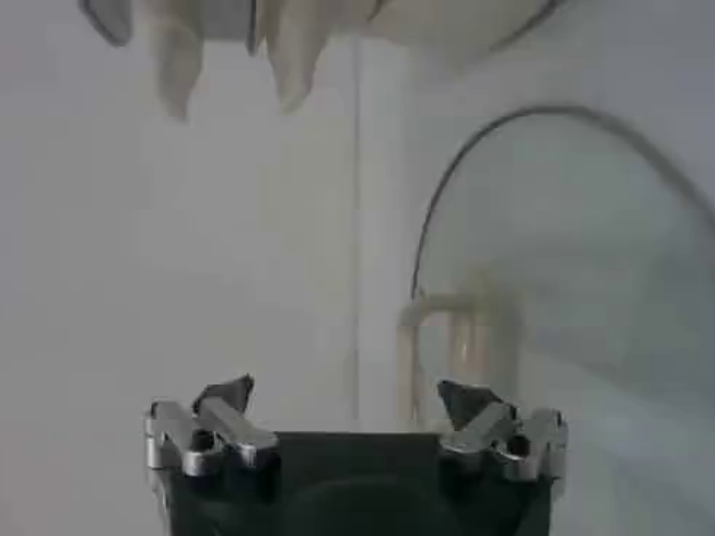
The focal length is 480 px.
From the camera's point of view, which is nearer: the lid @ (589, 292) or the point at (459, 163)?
the lid @ (589, 292)
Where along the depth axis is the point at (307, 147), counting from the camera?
0.567 metres
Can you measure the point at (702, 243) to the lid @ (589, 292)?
0.057 metres
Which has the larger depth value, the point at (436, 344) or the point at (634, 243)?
the point at (436, 344)
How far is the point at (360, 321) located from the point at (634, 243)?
0.421 metres
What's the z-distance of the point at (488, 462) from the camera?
0.128 metres
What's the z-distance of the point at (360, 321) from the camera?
0.602 metres
